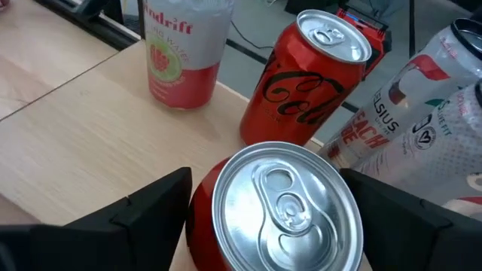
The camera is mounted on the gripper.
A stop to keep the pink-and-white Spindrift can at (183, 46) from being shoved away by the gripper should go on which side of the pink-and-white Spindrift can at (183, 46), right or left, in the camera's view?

left

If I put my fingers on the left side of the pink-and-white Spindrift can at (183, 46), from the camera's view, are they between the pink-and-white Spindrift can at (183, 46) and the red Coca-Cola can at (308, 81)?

no

